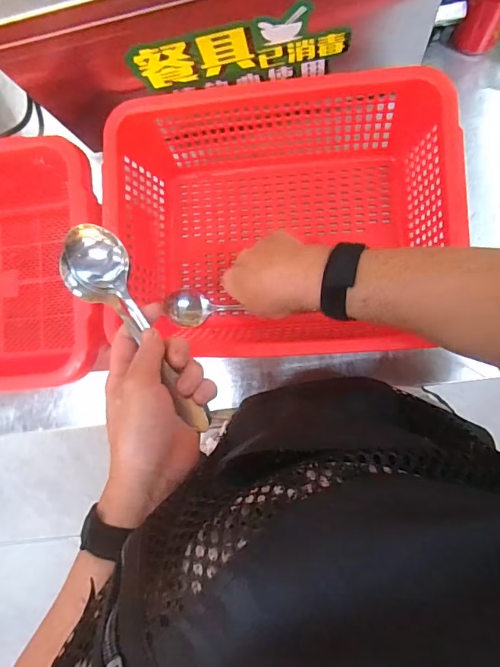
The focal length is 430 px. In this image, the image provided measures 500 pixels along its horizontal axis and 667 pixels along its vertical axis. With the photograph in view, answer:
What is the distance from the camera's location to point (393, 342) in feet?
1.198

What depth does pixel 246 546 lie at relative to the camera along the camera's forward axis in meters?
0.170

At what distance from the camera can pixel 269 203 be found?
507mm

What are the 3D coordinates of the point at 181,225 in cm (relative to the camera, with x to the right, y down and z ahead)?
(-8.4, -13.4, 53.1)

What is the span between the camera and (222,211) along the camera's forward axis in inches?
20.68

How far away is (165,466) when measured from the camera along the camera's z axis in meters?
0.301

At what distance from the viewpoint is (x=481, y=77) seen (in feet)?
1.690

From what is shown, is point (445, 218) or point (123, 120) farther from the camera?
point (123, 120)

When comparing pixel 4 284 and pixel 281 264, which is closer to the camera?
pixel 281 264

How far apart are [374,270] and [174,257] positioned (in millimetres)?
283

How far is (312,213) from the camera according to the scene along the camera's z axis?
1.646 feet

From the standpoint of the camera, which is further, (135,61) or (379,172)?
(379,172)

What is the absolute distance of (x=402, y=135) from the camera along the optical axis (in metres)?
0.462

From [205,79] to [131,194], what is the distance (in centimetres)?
13.8

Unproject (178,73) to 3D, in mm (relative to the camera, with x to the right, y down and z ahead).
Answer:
(-69, -256, 421)

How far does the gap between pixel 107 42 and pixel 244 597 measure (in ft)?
1.593

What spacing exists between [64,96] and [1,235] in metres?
0.194

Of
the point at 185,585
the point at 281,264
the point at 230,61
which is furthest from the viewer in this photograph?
the point at 230,61

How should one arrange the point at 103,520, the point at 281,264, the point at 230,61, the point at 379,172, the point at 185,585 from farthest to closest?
the point at 379,172
the point at 230,61
the point at 281,264
the point at 103,520
the point at 185,585

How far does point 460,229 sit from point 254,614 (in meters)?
0.356

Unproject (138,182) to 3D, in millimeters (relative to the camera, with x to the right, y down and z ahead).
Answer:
(-122, -166, 474)

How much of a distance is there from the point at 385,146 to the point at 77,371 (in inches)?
16.16

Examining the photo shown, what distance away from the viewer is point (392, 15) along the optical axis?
1.250ft
